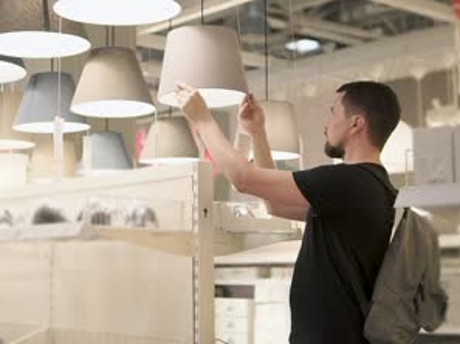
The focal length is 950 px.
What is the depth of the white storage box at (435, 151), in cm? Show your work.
Edges: (432, 127), (432, 183)
Real size ≈ 10.7 cm
Apparent size = 183 - 127 = 56 px
Depth = focal length × real size / apparent size = 950 × 10.7 / 56 = 181.5 cm
